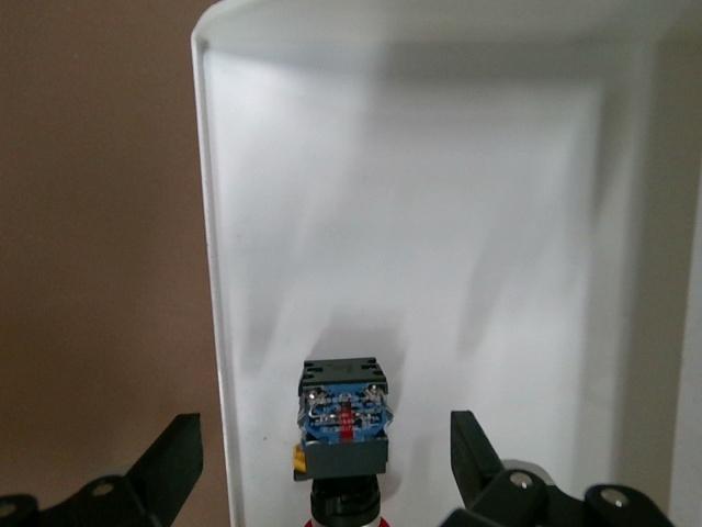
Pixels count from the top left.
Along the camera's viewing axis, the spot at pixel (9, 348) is 31.6 centimeters out.
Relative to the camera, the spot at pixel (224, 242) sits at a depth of 17.9 centimeters.
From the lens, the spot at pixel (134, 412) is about 33.4 centimeters away.
